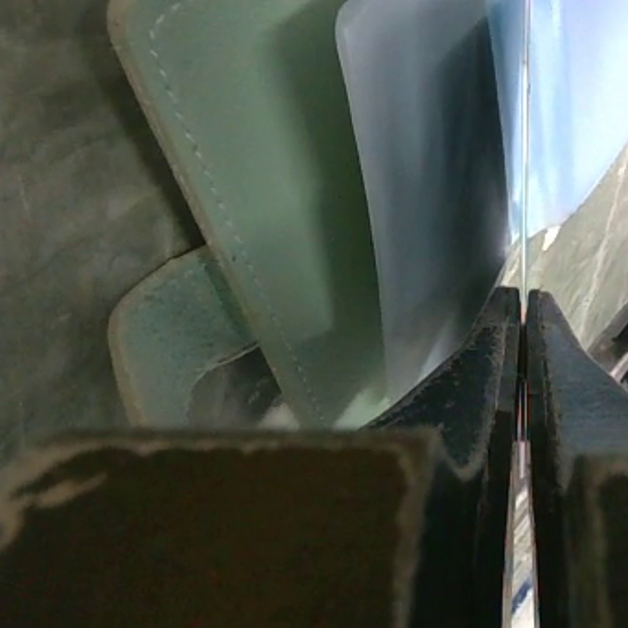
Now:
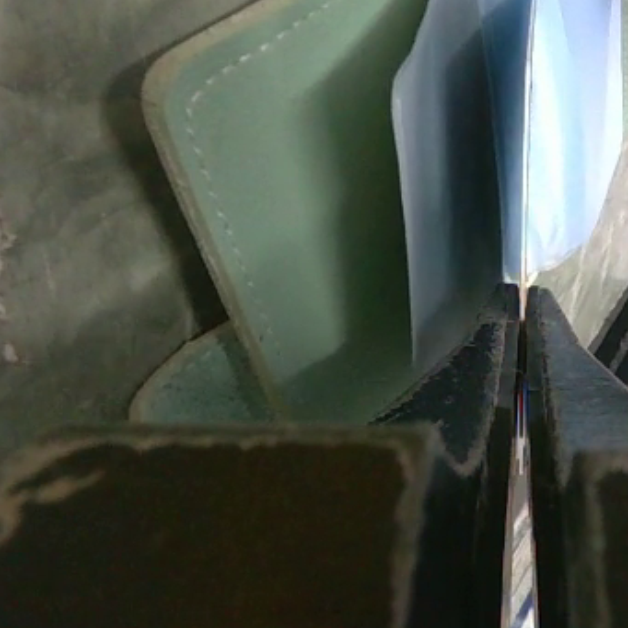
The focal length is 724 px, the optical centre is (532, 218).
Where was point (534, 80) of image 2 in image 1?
[543, 39]
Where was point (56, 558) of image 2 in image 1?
on the gripper
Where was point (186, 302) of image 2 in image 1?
[166, 227]
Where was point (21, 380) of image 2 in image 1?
out of view
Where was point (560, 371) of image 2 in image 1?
on the gripper
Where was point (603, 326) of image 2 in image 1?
out of view
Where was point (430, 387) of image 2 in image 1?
on the gripper
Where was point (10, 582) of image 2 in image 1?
on the gripper
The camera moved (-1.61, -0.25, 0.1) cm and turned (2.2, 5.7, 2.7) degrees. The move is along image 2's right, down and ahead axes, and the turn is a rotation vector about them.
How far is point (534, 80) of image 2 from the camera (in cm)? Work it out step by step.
Match in image 1: (543, 39)
Lens distortion: small
Without the rotation = (543, 39) rotated by (-2.2, -5.7, -2.7) degrees = (463, 69)
Parallax in x = 463 - 534 = -71 px
Pixels from centre = 463 - 532 = -69 px
Depth = (focal length * move right - pixels from centre * move ahead) / parallax = (724 * (-1.61) - (-69) * 0.1) / (-71) = (-1165.64 - (-6.9)) / (-71) = -1158.74 / (-71) = 16.3 cm
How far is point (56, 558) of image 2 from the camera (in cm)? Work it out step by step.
Match in image 1: it moves with the camera, so can't triangulate
Estimated depth ≈ 3.0 cm
